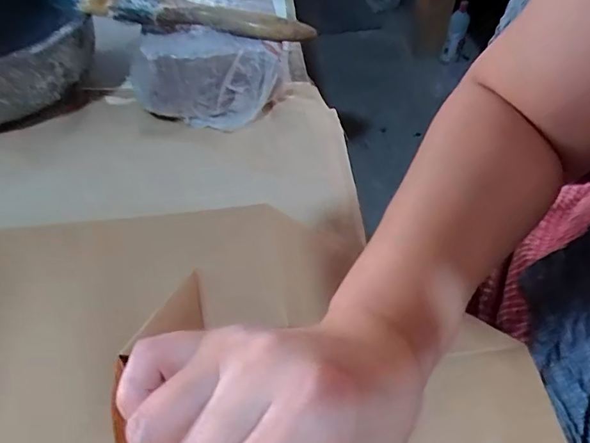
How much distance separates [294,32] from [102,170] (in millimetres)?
186

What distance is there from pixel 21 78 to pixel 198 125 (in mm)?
136

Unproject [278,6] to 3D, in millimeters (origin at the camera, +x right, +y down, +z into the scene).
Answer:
(-21, -273, 615)

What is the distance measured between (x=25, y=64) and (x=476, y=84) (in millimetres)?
319

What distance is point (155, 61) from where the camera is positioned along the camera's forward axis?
381mm

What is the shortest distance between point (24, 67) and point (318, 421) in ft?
1.14

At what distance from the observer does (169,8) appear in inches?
15.29

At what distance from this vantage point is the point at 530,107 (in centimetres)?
27.0

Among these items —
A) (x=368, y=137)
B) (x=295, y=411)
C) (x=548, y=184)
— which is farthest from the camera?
(x=368, y=137)

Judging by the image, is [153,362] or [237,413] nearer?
[237,413]

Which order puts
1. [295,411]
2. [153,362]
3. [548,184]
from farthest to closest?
[548,184], [153,362], [295,411]

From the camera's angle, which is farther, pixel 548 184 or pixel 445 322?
pixel 548 184

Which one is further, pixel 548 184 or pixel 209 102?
pixel 209 102

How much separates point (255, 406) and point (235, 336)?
0.03 m

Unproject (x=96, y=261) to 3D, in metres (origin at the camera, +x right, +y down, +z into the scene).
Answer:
(-0.133, 0.027, 0.325)

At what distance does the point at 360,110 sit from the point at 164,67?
1.20m

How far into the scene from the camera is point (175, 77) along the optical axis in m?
0.39

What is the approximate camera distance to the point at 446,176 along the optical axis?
0.897ft

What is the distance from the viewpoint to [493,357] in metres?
0.27

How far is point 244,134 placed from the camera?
41.3 centimetres

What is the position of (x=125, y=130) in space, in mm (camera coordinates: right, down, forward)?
(-138, -74, 397)

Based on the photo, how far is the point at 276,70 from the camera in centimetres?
39.7

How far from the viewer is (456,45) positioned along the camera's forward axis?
5.359 feet
